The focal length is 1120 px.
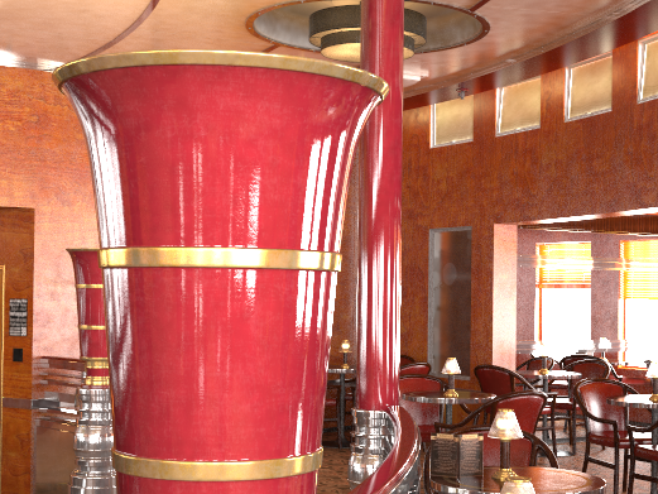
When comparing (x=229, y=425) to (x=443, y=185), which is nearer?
(x=229, y=425)

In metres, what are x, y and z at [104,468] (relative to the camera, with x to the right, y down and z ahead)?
(-1.24, 1.22, 6.21)

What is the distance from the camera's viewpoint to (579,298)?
1078 cm

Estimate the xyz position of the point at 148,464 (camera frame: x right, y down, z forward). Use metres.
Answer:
(-0.19, 0.23, 1.21)

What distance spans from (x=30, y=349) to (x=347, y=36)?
12.1 ft

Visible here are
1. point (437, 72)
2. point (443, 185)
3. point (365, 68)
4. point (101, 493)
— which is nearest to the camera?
point (365, 68)

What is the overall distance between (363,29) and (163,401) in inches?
169

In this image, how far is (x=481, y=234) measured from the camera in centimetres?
1026

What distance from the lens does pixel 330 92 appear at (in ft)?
3.96

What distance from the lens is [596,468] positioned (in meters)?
9.05

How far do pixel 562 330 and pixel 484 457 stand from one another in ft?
19.7

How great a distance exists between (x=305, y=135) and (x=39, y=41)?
295 inches

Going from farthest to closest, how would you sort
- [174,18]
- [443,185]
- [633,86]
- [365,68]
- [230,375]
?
[443,185], [633,86], [174,18], [365,68], [230,375]

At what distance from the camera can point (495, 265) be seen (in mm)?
10097

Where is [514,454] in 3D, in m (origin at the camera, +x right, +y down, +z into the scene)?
(0.81, 0.91, 4.86)

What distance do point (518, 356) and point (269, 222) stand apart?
9.43 metres

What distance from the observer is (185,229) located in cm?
118

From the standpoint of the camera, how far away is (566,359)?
1067 centimetres

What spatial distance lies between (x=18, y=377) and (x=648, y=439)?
16.1 ft

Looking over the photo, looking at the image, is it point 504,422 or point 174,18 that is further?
point 174,18

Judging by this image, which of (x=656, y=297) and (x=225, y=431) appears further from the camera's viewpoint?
(x=656, y=297)

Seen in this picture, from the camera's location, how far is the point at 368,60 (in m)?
5.26

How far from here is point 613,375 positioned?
432 inches
